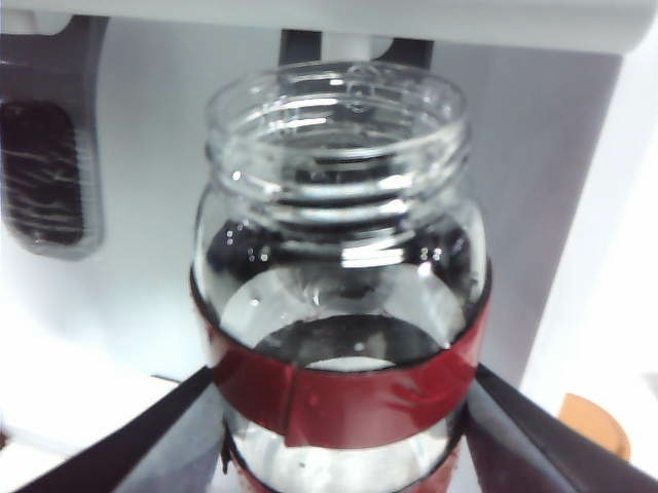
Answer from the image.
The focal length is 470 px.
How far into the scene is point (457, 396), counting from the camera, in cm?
About 7.9 cm
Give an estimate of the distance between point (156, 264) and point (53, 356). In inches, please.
About 4.3 in
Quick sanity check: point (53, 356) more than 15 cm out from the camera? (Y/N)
Y
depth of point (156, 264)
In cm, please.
About 18.4 cm
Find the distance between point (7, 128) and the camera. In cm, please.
About 14.2 cm
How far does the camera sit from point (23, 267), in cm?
About 21.5 cm
